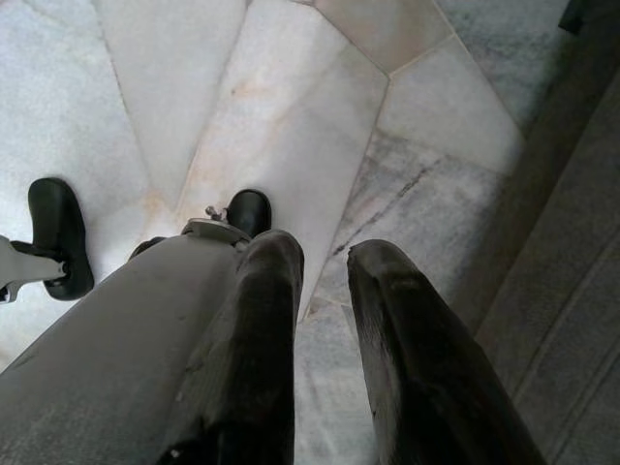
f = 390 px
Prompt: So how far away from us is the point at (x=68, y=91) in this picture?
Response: 600 mm

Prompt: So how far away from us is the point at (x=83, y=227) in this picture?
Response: 640 mm

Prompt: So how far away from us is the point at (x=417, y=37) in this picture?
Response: 605 mm

